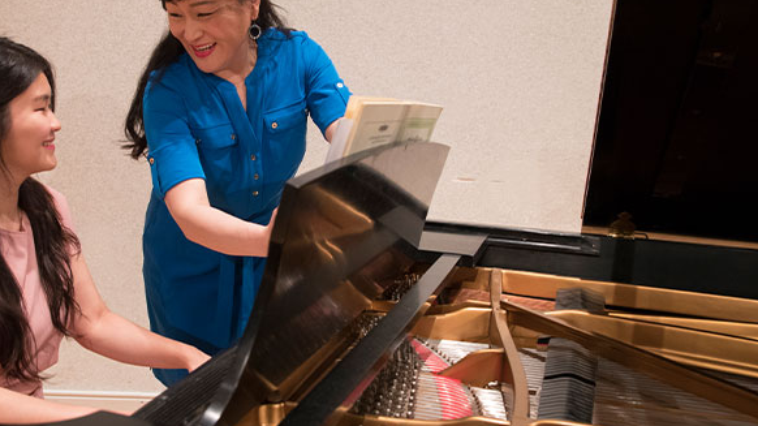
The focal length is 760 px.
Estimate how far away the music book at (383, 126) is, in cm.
128.0
